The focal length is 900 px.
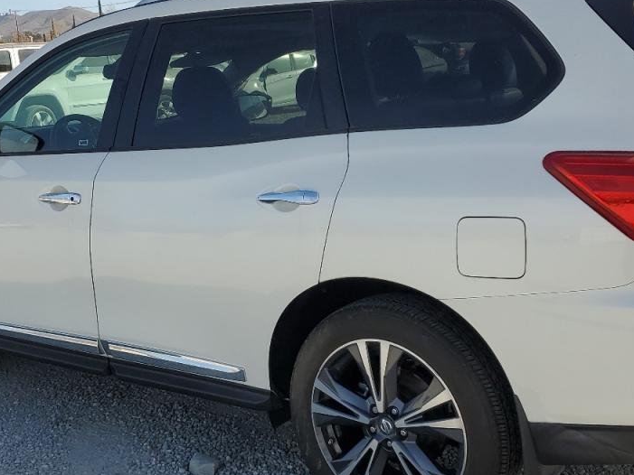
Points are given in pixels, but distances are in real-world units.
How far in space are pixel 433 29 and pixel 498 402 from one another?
1239mm

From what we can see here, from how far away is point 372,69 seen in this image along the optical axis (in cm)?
313

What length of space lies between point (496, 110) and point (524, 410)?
931 mm

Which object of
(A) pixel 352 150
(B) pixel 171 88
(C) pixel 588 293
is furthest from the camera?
(B) pixel 171 88

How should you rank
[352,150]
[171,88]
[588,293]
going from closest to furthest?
[588,293] < [352,150] < [171,88]

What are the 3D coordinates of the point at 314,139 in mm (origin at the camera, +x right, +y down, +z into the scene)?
(-9, -344, 3164)

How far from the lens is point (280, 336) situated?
3.28 m

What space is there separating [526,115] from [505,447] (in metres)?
1.04

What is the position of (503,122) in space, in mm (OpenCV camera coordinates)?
(573, -355, 2781)

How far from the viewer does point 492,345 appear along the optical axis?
109 inches

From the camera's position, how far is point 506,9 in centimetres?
288

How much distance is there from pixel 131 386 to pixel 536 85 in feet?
9.10

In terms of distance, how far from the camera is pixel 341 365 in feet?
10.3

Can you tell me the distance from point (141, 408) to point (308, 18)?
210cm

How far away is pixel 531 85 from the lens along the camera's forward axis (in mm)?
2777

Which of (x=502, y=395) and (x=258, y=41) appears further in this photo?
(x=258, y=41)

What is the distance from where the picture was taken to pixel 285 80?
11.0 ft

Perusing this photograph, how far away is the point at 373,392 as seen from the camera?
3077mm

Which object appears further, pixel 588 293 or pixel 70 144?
pixel 70 144

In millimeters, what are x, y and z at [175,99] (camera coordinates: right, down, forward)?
(-574, -557, 3649)

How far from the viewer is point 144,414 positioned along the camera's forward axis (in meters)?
4.30

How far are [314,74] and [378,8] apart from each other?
1.06 feet

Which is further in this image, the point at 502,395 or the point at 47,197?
the point at 47,197
